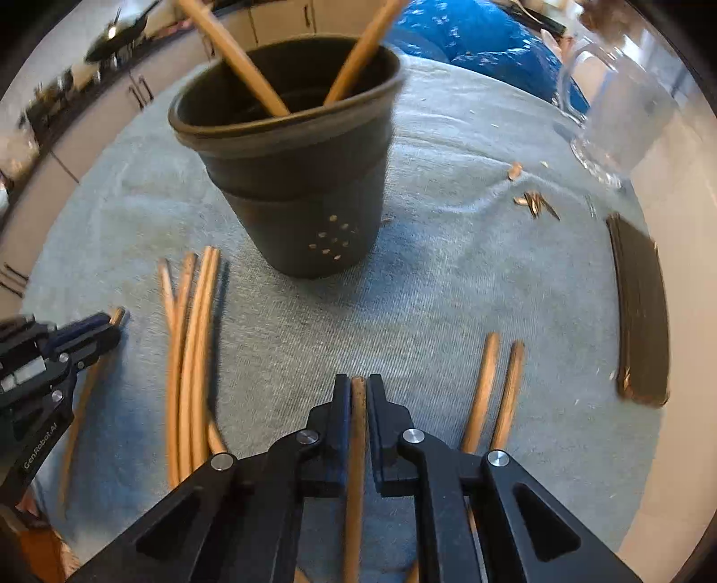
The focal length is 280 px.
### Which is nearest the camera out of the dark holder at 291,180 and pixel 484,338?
Pretty sure it's the dark holder at 291,180.

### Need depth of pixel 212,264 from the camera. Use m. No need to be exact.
About 0.13 m.

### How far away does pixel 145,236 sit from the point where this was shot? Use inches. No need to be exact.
About 6 in.

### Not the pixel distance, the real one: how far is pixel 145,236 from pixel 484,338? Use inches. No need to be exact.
About 9 in apart.

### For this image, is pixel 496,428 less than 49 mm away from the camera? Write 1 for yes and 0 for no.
0

